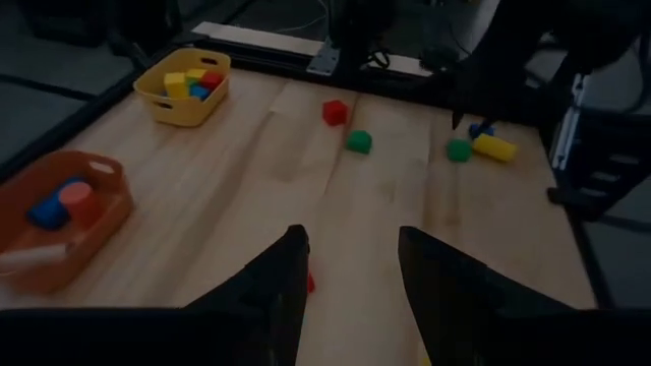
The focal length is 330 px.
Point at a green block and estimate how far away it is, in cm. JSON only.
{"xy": [360, 140], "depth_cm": 50.8}
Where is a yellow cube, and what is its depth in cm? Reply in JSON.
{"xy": [195, 72], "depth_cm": 58.2}
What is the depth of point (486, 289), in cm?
6.5
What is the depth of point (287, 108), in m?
0.58
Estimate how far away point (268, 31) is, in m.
2.75
